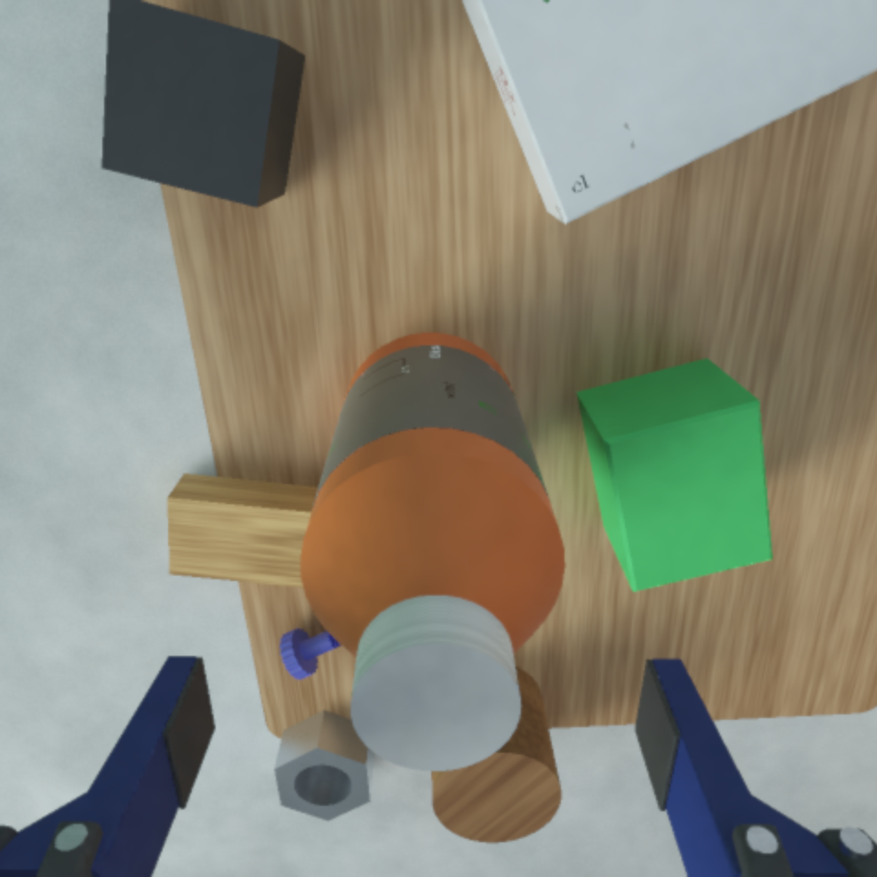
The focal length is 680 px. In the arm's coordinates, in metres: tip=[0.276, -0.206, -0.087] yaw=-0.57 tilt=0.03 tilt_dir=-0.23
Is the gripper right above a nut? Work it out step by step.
Nut: at (324, 782)
Spot straight below the gripper: (425, 684)
Gap right in the picture ≈ -0.045 m
Gap up in the picture ≈ -0.150 m
Picture right, in the arm's axes = (cos(yaw), sin(yaw)) = (cos(-0.57), sin(-0.57)) = (0.842, -0.540)
Picture up, in the arm's axes = (-sin(yaw), cos(yaw)) = (0.540, 0.842)
Move = gap right × picture right + gap up × picture up = -0.045 × (0.842, -0.540) + (-0.150) × (0.540, 0.842) = (-0.119, -0.102) m
Goal = tip + move = (0.276, -0.206) + (-0.119, -0.102) = (0.157, -0.308) m
Distance to move = √((-0.119)² + (-0.102)²) = 0.157 m
Lined up (within 0.02 m)? 0.157 ≥ 0.02, so no
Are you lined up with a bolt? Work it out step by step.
Bolt: at (304, 651)
Spot straight below the gripper: (425, 684)
Gap right in the picture ≈ -0.048 m
Gap up in the picture ≈ -0.072 m (measured in the arm's xy plane; from this camera angle, the point appears above the landing spot)
Picture right, in the arm's axes = (cos(yaw), sin(yaw)) = (cos(-0.57), sin(-0.57)) = (0.842, -0.540)
Picture up, in the arm's axes = (-sin(yaw), cos(yaw)) = (0.540, 0.842)
Move = gap right × picture right + gap up × picture up = -0.048 × (0.842, -0.540) + (-0.072) × (0.540, 0.842) = (-0.079, -0.035) m
Goal = tip + move = (0.276, -0.206) + (-0.079, -0.035) = (0.197, -0.241) m
Distance to move = √((-0.079)² + (-0.035)²) = 0.086 m
Lined up (within 0.02 m)? 0.086 ≥ 0.02, so no
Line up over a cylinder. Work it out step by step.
Cylinder: at (505, 781)
Spot straight below the gripper: (425, 684)
Gap right in the picture ≈ 0.029 m
Gap up in the picture ≈ -0.105 m
Picture right, in the arm's axes = (cos(yaw), sin(yaw)) = (cos(-0.57), sin(-0.57)) = (0.842, -0.540)
Picture up, in the arm's axes = (-sin(yaw), cos(yaw)) = (0.540, 0.842)
Move = gap right × picture right + gap up × picture up = 0.029 × (0.842, -0.540) + (-0.105) × (0.540, 0.842) = (-0.032, -0.104) m
Goal = tip + move = (0.276, -0.206) + (-0.032, -0.104) = (0.244, -0.310) m
Distance to move = √((-0.032)² + (-0.104)²) = 0.109 m
Already lined up (within 0.02 m)? 0.109 ≥ 0.02, so no
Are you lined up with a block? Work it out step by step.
Block: at (238, 528)
Spot straight below the gripper: (425, 684)
Gap right in the picture ≈ -0.065 m
Gap up in the picture ≈ -0.012 m (measured in the arm's xy plane; from this camera angle, the point appears above the landing spot)
Picture right, in the arm's axes = (cos(yaw), sin(yaw)) = (cos(-0.57), sin(-0.57)) = (0.842, -0.540)
Picture up, in the arm's axes = (-sin(yaw), cos(yaw)) = (0.540, 0.842)
Move = gap right × picture right + gap up × picture up = -0.065 × (0.842, -0.540) + (-0.012) × (0.540, 0.842) = (-0.061, 0.025) m
Goal = tip + move = (0.276, -0.206) + (-0.061, 0.025) = (0.215, -0.181) m
Distance to move = √((-0.061)² + 0.025²) = 0.066 m
Lined up (within 0.02 m)? 0.066 ≥ 0.02, so no
